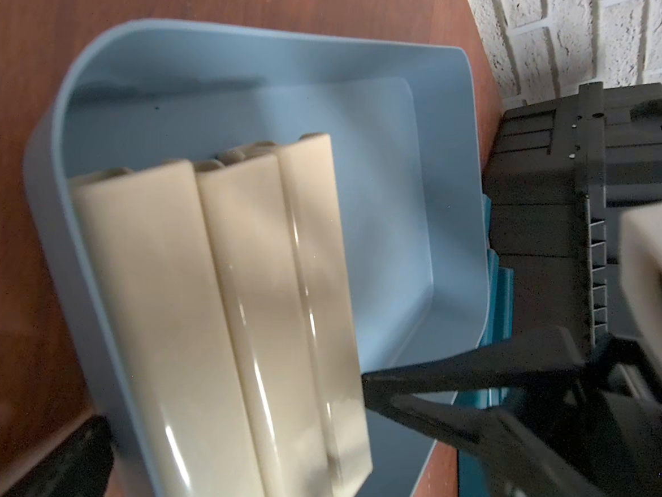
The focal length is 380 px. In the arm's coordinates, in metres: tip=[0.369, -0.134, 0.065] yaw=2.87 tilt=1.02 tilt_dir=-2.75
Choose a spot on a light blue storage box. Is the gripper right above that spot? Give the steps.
Light blue storage box: at (236, 93)
Going straight down, the gripper lands at: (268, 405)
Gap right in the picture ≈ 0.018 m (as if seen from straight overhead; perspective puts the point's pixel left of the landing spot)
Gap up in the picture ≈ 0.093 m
Picture right, in the arm's axes = (cos(yaw), sin(yaw)) = (cos(2.87), sin(2.87)) = (-0.963, 0.268)
Picture up, in the arm's axes = (-sin(yaw), cos(yaw)) = (-0.268, -0.963)
Move = gap right × picture right + gap up × picture up = 0.018 × (-0.963, 0.268) + 0.093 × (-0.268, -0.963) = (-0.042, -0.085) m
Target = tip + move = (0.369, -0.134) + (-0.042, -0.085) = (0.327, -0.219) m
Distance to move = √((-0.042)² + (-0.085)²) = 0.095 m
Lined up (within 0.02 m)? 0.095 ≥ 0.02, so no
